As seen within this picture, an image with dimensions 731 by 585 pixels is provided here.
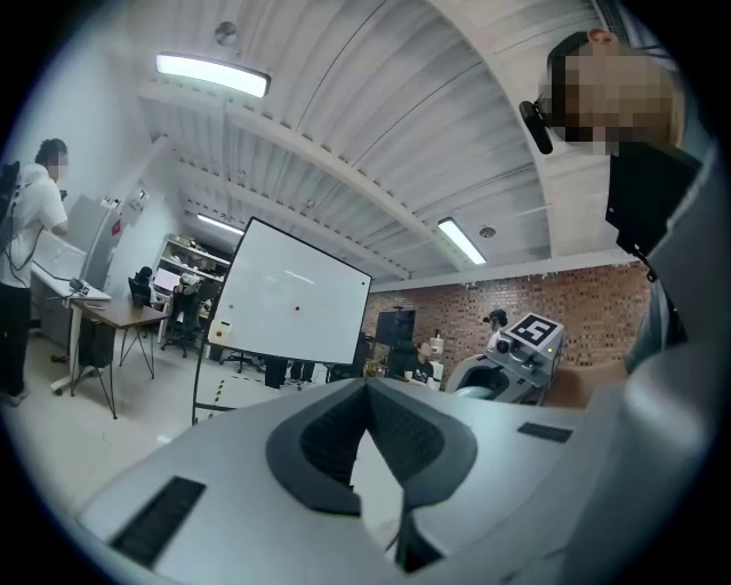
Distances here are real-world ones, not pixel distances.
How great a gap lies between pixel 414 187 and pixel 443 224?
645 mm

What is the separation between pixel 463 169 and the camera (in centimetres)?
160.3

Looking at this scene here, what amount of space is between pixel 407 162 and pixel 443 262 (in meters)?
2.617

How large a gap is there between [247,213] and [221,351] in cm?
297.1

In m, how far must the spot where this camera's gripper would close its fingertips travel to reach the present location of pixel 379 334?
4.031

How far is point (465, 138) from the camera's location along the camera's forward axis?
1253 mm

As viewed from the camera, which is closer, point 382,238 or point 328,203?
point 328,203

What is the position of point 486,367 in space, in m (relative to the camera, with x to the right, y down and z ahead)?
(0.167, 0.114, 0.202)

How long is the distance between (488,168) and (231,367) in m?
4.658

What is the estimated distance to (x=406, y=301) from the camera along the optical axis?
14.620 ft

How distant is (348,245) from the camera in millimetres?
3730

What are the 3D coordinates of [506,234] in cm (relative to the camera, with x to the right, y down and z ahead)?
(234.8, -87.0, 237.8)

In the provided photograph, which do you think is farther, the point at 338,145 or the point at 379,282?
the point at 379,282

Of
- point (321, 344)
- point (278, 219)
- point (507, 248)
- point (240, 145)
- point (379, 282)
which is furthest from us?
point (379, 282)

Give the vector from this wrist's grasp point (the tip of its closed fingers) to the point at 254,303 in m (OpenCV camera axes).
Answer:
(-0.791, 0.065, 0.958)

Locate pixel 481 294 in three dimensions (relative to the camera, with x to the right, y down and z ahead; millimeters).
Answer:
(2225, 154, 2999)

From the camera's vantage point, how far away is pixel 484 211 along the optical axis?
6.890ft

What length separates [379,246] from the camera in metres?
3.781

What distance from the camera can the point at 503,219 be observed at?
6.897 feet

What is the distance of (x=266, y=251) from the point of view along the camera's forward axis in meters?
1.152

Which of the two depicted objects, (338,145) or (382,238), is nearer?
(338,145)

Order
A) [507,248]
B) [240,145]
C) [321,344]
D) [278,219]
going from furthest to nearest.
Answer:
[278,219] > [507,248] > [240,145] > [321,344]

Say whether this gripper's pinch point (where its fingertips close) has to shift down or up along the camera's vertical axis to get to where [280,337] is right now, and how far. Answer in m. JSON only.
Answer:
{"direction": "down", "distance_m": 0.327}

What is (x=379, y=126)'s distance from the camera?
4.447ft

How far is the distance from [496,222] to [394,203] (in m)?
1.609

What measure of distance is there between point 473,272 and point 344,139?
3291 millimetres

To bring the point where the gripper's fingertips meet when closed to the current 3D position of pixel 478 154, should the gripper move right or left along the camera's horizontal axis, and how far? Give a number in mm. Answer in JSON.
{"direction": "right", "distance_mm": 1164}
